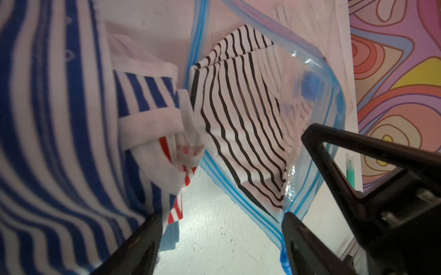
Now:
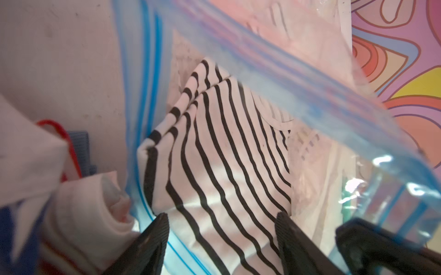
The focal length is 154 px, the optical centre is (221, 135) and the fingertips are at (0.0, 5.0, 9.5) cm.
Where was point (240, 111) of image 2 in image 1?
[250, 81]
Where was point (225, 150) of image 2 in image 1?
[238, 105]
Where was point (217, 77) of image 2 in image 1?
[234, 52]
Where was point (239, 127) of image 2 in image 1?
[249, 92]
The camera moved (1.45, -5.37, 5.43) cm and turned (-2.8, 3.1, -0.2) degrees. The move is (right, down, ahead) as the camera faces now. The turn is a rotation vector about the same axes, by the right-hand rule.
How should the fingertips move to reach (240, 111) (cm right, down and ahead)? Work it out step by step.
Same point in image 1: (250, 81)
Lens distortion: small, but non-square pixels can throw off triangulation
Estimated depth ~ 17.8 cm
Right of the camera ~ 2.2 cm
Down from the camera ~ -2.5 cm
Offset = (right, down, depth) - fingertips = (2.2, -2.5, 17.8) - (0.0, 5.0, 9.5) = (2.2, -7.5, 8.3) cm
Between the fingers? no
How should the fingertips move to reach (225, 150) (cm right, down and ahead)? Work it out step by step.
Same point in image 1: (238, 105)
Lens distortion: small, but non-square pixels can throw off triangulation
Estimated depth ~ 16.1 cm
Right of the camera = (x - centre x) * depth / focal length = (225 - 221) * 16.1 / 154 = 0.4 cm
Down from the camera = (y - centre y) * depth / focal length = (150 - 135) * 16.1 / 154 = 1.6 cm
Offset = (right, down, depth) - fingertips = (0.4, 1.6, 16.1) - (0.0, 5.0, 9.5) = (0.4, -3.4, 6.6) cm
Between the fingers? no
